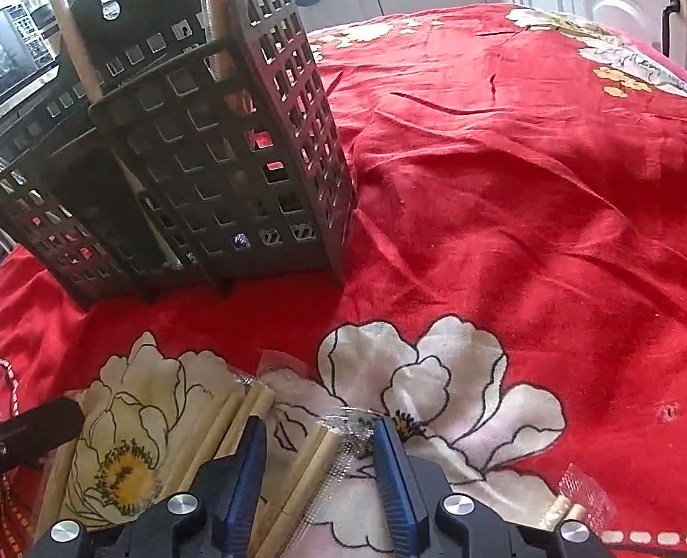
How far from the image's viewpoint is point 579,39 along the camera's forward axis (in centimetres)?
30.8

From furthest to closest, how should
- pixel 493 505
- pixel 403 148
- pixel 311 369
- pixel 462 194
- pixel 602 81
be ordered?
1. pixel 602 81
2. pixel 403 148
3. pixel 462 194
4. pixel 311 369
5. pixel 493 505

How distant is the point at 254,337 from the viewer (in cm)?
15.7

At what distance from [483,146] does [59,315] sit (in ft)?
0.903

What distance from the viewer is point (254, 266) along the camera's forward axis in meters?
0.174

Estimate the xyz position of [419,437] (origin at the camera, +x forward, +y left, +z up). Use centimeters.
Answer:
(11.1, -2.3, -4.7)

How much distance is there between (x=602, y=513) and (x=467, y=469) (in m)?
0.044

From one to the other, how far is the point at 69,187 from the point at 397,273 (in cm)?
14.6

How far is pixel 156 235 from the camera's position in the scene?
0.557 feet

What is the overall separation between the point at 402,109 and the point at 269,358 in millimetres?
177

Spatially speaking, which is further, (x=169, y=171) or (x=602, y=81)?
(x=602, y=81)

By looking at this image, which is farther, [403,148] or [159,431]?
[403,148]

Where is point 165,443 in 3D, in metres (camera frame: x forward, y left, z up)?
(0.130, 0.068, -0.061)

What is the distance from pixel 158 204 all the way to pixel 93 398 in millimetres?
97

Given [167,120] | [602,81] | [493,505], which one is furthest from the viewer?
[602,81]

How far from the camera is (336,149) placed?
0.586 ft

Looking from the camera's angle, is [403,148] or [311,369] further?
[403,148]

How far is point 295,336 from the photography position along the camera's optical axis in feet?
0.494

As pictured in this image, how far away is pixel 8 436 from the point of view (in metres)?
0.101

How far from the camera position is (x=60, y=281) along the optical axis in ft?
0.640

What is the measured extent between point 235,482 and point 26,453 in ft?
0.345

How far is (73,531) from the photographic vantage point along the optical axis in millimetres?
52

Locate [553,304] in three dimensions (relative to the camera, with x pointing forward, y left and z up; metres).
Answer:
(0.126, -0.074, -0.007)
